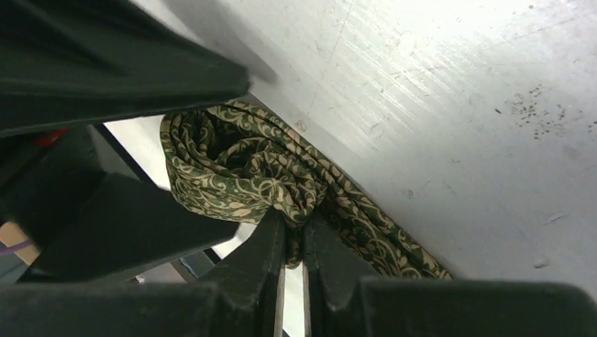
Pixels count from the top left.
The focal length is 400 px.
Work out how far pixel (311, 145) is from the camera's viewpoint. Use m. -> 0.139 meters
How long would a straight line from pixel (565, 149) to pixel (535, 81) be? Use m. -> 0.016 meters
I'd like to know the distance between pixel (258, 6) and pixel (445, 124). Use m. -> 0.066 meters
Camera distance of pixel (396, 302)? Use m. -> 0.033 meters
Estimate how far from the lens pixel (258, 6) is. Use m. -> 0.121 meters
Which one is deeper in the image, pixel (535, 81) or pixel (294, 283)? -> Pixel (294, 283)
Taking depth into account, what's the distance between pixel (294, 283) and pixel (311, 145)? Use m. -> 0.112 meters
